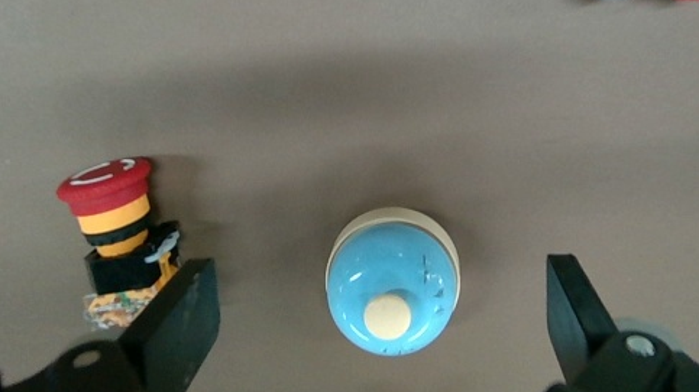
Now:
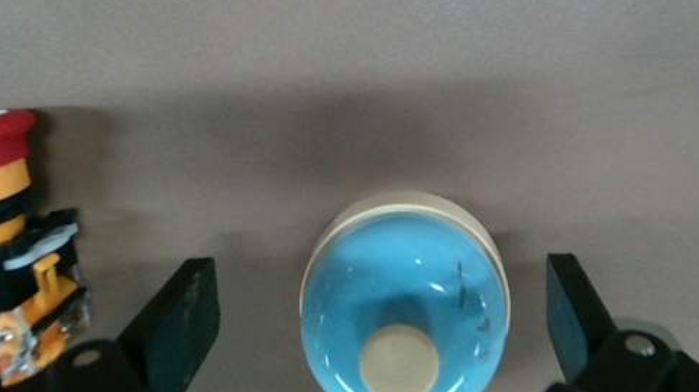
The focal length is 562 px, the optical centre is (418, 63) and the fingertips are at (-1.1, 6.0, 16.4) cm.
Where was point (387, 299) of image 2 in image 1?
[380, 277]
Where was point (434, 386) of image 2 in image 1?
[408, 329]
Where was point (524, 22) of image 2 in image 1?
[470, 97]
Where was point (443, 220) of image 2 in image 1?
[415, 228]
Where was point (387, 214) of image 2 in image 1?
[380, 224]
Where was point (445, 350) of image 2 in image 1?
[414, 308]
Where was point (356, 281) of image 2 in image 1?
[362, 266]
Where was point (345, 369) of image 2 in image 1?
[355, 320]
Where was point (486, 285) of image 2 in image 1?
[442, 269]
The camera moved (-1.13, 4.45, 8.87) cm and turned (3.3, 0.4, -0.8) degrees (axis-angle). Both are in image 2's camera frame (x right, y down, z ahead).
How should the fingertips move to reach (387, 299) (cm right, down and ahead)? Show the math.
Match in image 1: (380, 277)
Lens distortion: small
Corrected for the turn = (380, 277) rotated by (-3.3, -0.4, 0.8) degrees = (372, 314)
Disparity in x = 372 - 387 = -15 px
Pixels from centre = 372 - 418 = -46 px
Depth = (focal length · move right - pixels from centre · move ahead) / disparity = (562 · (-1.13) - (-46) · 8.87) / (-15) = (-635.06 - (-408.02)) / (-15) = -227.04 / (-15) = 15.1 cm
Right of the camera = (x - centre x) · depth / focal length = (387 - 418) · 15.1 / 562 = -0.8 cm
Down from the camera = (y - centre y) · depth / focal length = (299 - 63) · 15.1 / 562 = 6.3 cm
Offset = (right, down, depth) - fingertips = (-0.8, 6.3, 15.1) - (-1.1, 6.0, 16.4) = (0.3, 0.3, -1.3) cm
Is that point where the fingertips would close? yes
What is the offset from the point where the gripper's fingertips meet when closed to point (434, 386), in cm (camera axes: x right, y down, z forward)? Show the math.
Match in image 1: (408, 329)
Lens distortion: small
Corrected for the turn = (408, 329) rotated by (-3.3, -0.4, 0.8) degrees = (400, 370)
Disparity in x = 400 - 434 = -34 px
Pixels from centre = 400 - 418 = -18 px
Depth = (focal length · move right - pixels from centre · move ahead) / disparity = (562 · (-1.13) - (-18) · 8.87) / (-34) = (-635.06 - (-159.66)) / (-34) = -475.4 / (-34) = 14.0 cm
Right of the camera ≈ 0.4 cm
Down from the camera ≈ 8.2 cm
Offset = (right, down, depth) - fingertips = (0.4, 8.2, 14.0) - (-1.1, 6.0, 16.4) = (1.5, 2.2, -2.4) cm
Is that point where the fingertips would close? no
